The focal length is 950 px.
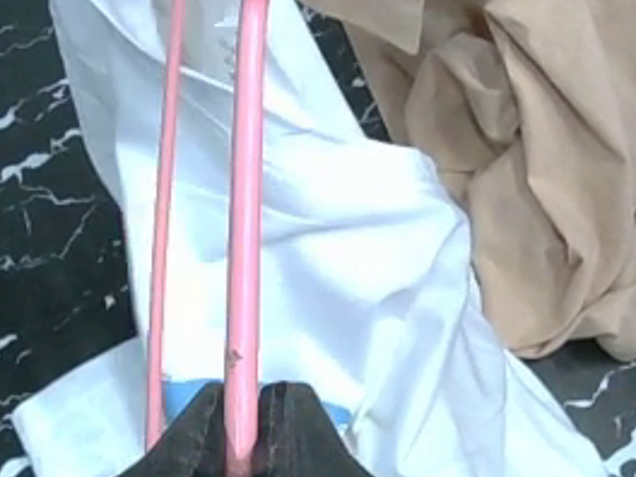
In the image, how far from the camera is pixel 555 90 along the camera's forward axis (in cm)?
47.8

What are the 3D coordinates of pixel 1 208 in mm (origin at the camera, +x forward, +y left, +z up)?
(528, 177, 17)

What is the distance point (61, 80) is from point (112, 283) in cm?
13.3

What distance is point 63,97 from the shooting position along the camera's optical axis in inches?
21.97

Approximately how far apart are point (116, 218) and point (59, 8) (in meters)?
0.21

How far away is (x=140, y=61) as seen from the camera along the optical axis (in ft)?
1.08

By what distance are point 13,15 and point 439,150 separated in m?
0.27

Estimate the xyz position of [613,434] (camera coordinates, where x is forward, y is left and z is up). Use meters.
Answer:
(0.497, -0.155, -0.104)

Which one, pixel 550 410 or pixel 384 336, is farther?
pixel 550 410

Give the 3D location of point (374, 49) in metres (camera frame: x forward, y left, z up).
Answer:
(0.574, -0.033, 0.112)

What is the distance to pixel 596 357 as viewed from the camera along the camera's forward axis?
0.51 metres

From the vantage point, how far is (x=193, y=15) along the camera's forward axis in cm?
31.6

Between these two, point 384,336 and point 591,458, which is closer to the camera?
point 384,336

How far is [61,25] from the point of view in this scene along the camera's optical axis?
1.101 feet

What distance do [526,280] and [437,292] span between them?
130 millimetres

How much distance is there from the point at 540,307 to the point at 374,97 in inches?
6.25

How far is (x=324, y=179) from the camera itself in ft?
1.24

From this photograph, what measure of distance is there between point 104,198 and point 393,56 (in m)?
0.19

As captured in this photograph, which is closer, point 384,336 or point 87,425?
point 384,336

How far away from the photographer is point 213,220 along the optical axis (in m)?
0.38

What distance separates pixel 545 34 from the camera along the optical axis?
465 millimetres
